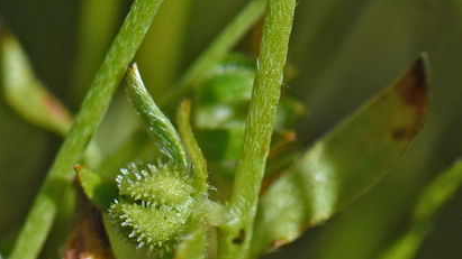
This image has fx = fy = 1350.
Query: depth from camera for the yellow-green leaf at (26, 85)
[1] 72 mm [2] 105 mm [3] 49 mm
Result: 1
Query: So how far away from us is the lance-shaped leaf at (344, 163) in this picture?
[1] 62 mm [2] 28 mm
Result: 1
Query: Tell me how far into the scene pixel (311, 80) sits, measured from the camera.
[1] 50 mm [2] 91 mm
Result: 2
